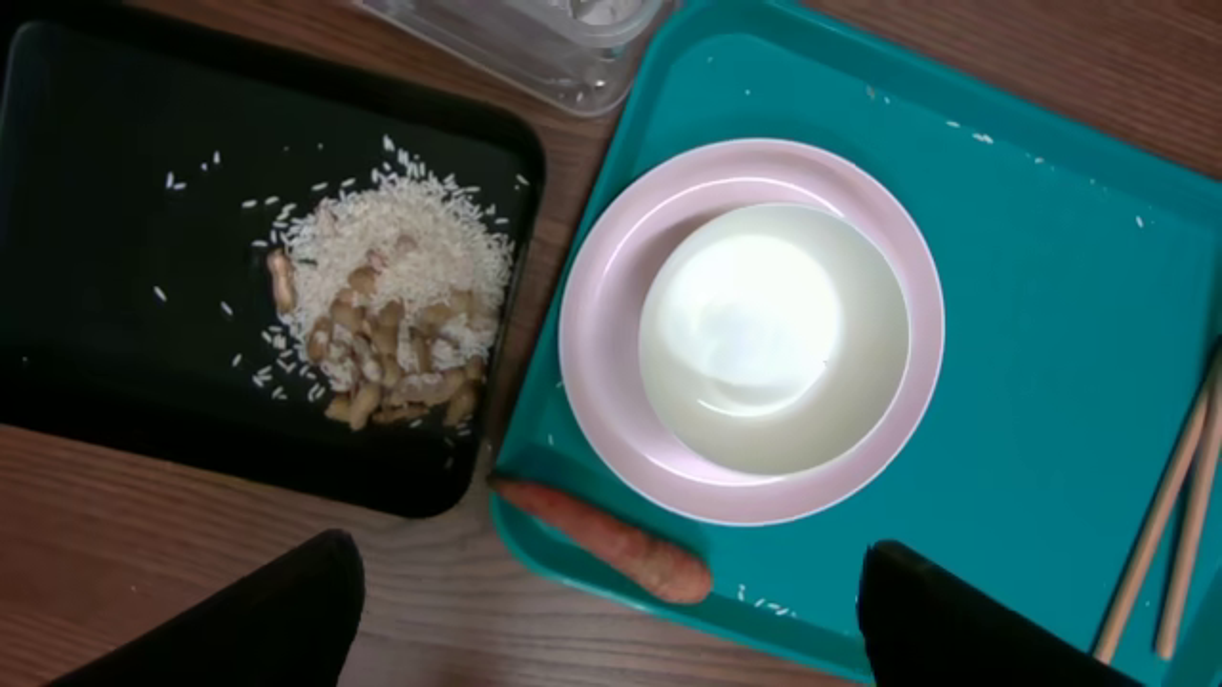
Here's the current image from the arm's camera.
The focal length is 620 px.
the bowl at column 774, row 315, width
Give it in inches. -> 5.0 in
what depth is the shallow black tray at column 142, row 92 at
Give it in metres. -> 0.290 m
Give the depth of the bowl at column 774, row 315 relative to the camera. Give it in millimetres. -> 308 mm
